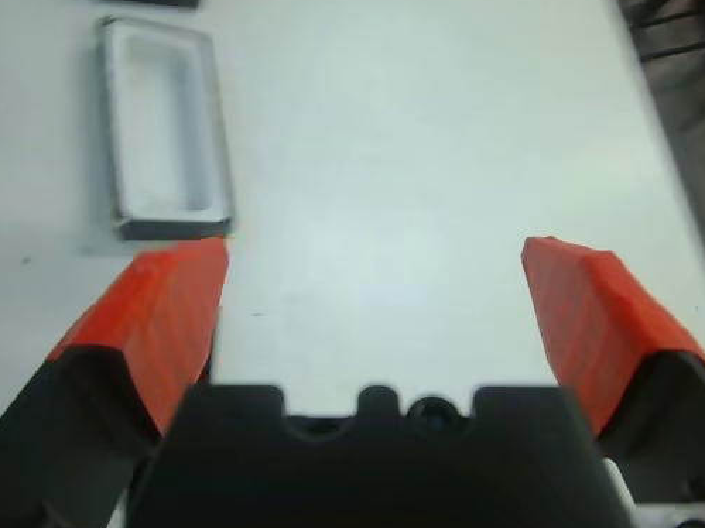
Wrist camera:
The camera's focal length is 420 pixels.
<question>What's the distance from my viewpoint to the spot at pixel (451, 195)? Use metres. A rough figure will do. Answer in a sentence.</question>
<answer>The z-distance from the camera to the spot at pixel (451, 195) is 0.32 m.</answer>
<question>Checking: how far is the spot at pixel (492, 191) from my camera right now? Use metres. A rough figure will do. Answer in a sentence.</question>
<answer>From the lens, the spot at pixel (492, 191) is about 0.35 m away.</answer>
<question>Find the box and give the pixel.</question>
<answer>(164, 127)</answer>
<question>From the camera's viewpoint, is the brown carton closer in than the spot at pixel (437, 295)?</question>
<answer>This photo doesn't show any brown carton.</answer>
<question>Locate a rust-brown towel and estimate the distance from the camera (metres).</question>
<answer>I can't answer that: there isn't a rust-brown towel in the photo.</answer>
